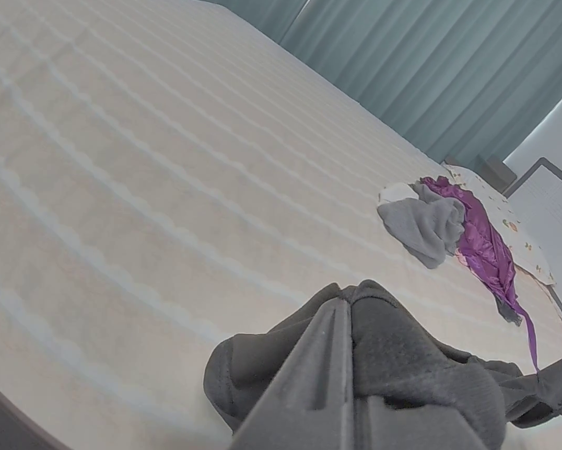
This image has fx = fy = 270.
Operator: What's the distance to the point at <311, 104> from the camera position? Reply in plain English.
Robot: Measured from the camera, the point at <311, 104> is 79.1 cm away.
Operator: If you measured from the camera, would the point at <551, 120> or the point at <256, 171> be closer? Reply in plain English.
Robot: Between the point at <551, 120> and the point at <256, 171>, the one more in the foreground is the point at <256, 171>.
Operator: Please verify whether the lens is less than 60 cm from the point at <353, 109>. Return a boolean.
Robot: False
Operator: What's the depth of the point at <508, 296> in this frame? Reply in plain English.
Robot: In this image, the depth of the point at <508, 296> is roughly 55.0 cm.
Operator: Are the camera and the point at <169, 249> less than 50 cm apart? Return a boolean.
Robot: True
Operator: what's the real distance the point at <256, 171> to the point at <169, 249>
Reply in plain English.
Robot: Between the point at <256, 171> and the point at <169, 249>, the distance is 20.0 cm.
